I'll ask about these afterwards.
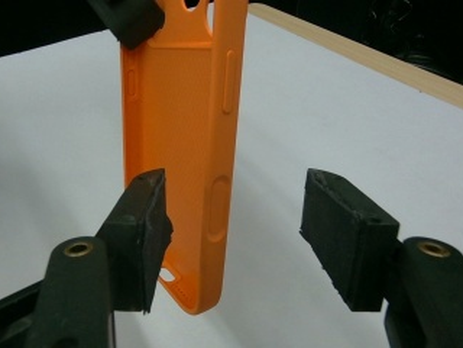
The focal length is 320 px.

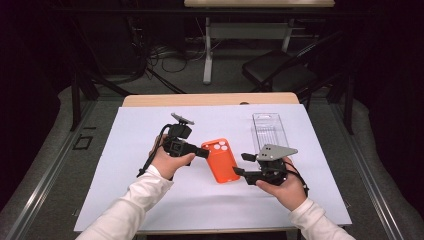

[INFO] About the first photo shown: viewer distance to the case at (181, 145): 140 mm
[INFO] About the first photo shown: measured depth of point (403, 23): 1756 mm
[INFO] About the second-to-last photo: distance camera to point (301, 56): 450 mm
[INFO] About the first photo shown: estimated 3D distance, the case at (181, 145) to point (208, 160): 33 mm
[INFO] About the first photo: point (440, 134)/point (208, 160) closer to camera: point (208, 160)
